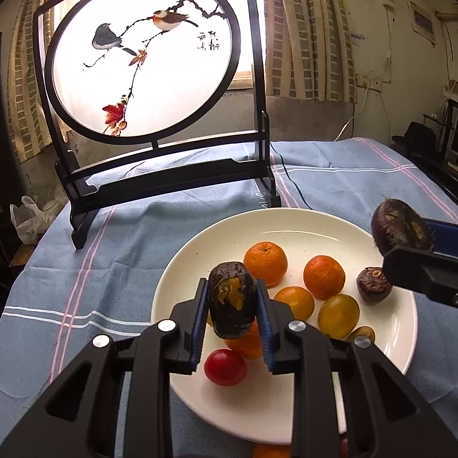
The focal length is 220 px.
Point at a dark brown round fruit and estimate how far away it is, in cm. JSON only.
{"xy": [373, 286], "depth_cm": 17.2}
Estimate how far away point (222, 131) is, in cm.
94.4
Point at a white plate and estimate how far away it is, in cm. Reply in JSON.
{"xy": [254, 410], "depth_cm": 12.3}
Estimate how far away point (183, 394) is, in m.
0.119
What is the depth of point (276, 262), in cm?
20.2
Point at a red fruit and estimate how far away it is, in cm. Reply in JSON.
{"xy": [225, 366], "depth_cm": 13.5}
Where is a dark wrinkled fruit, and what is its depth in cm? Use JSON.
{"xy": [233, 291], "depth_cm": 9.6}
